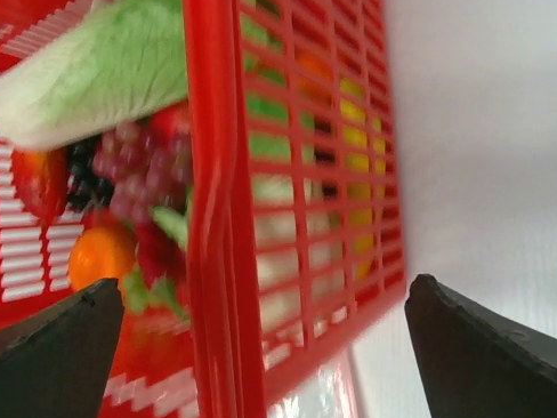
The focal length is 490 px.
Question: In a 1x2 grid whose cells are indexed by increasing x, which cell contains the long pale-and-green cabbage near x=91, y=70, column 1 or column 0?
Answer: column 0

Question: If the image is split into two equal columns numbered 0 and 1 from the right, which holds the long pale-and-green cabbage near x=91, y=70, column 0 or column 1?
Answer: column 1

